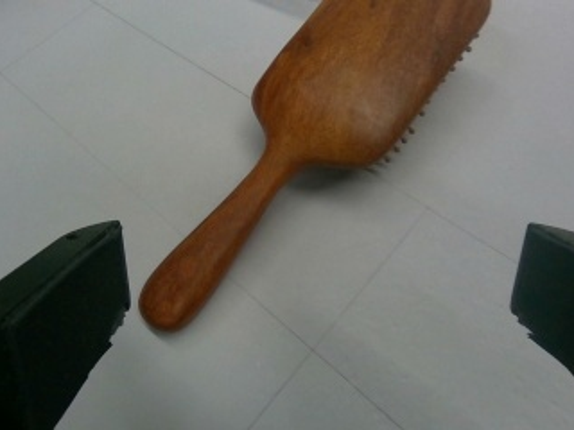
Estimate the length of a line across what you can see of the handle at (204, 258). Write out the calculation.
Real span ≈ 10.0 cm
Endpoints: (149, 323), (288, 161)
Apparent span = √((288 - 149)² + (323 - 161)²) = 213 px
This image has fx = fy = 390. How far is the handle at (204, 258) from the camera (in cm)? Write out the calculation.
Distance from the camera = focal length × real span / apparent span = 390 × 10.0 / 213 = 18.3 cm
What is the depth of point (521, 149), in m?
0.21
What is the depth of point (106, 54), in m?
0.29
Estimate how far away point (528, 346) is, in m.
0.17
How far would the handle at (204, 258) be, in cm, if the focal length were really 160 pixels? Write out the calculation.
Distance from the camera = focal length × real span / apparent span = 160 × 10.0 / 213 = 7.5 cm
